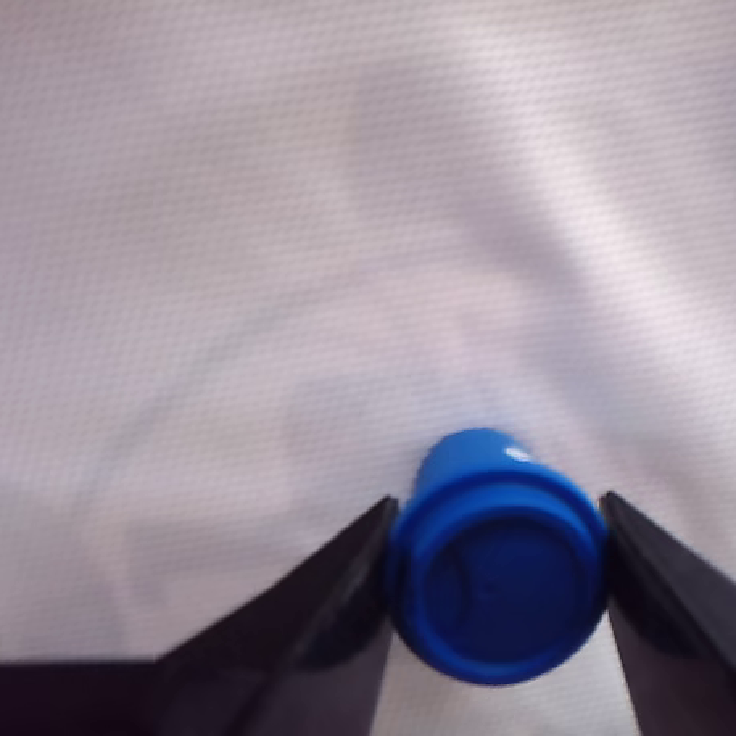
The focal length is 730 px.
Can the hand, opened 8cm, get around the blue coffee capsule? Answer: Yes
Give me the range from the camera to the white-clothed worktop. Roughly is fine. Answer: 14cm
